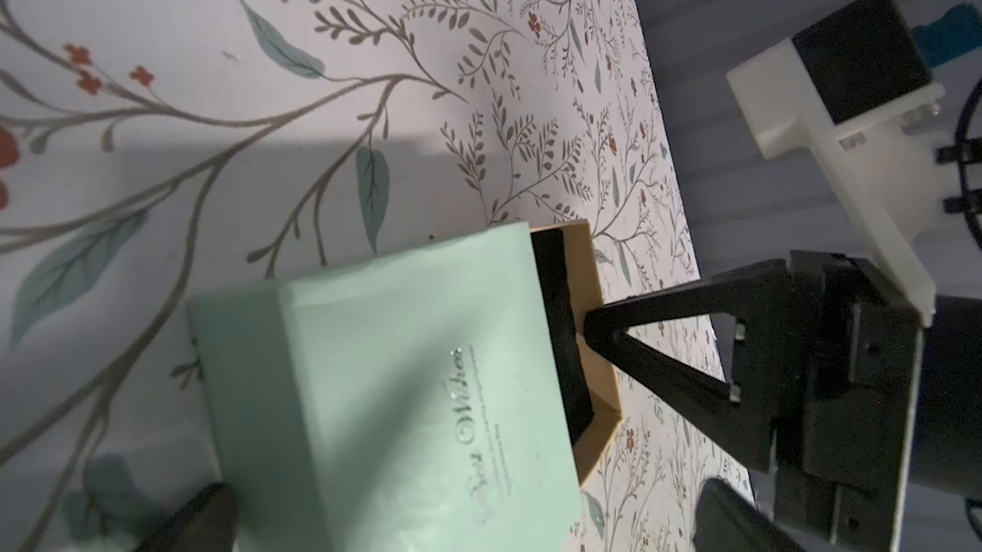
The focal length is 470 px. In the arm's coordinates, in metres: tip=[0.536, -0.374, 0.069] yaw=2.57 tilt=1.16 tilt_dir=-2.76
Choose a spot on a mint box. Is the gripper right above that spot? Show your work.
Mint box: at (465, 468)
Spot straight below the gripper: (450, 503)
Error right in the image: about 0.006 m
Error up in the image: about 0.006 m
Image right, in the arm's axes = (cos(yaw), sin(yaw)) = (cos(2.57), sin(2.57)) = (-0.841, 0.541)
Image up, in the arm's axes = (-sin(yaw), cos(yaw)) = (-0.541, -0.841)
Move = error right * image right + error up * image up = 0.006 * (-0.841, 0.541) + 0.006 * (-0.541, -0.841) = (-0.008, -0.002) m
Target = tip + move = (0.536, -0.374) + (-0.008, -0.002) = (0.528, -0.376) m
Distance to move = sqrt((-0.008)^2 + (-0.002)^2) = 0.008 m
Lined up (within 0.02 m)? 0.008 < 0.02, so yes
